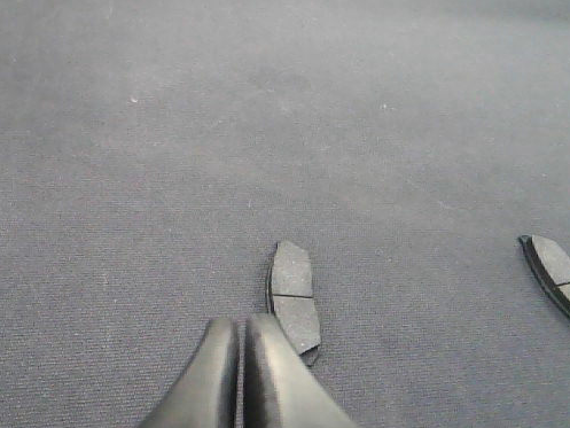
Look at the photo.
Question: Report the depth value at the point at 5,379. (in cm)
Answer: 33.9

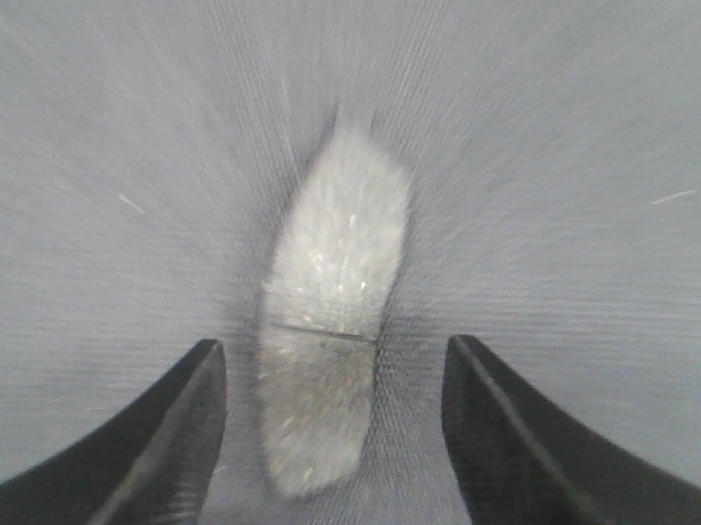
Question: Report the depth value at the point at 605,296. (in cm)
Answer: 17.9

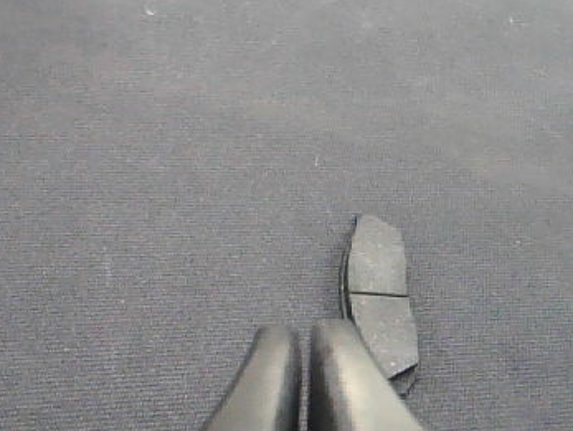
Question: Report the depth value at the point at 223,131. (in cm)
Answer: 49.3

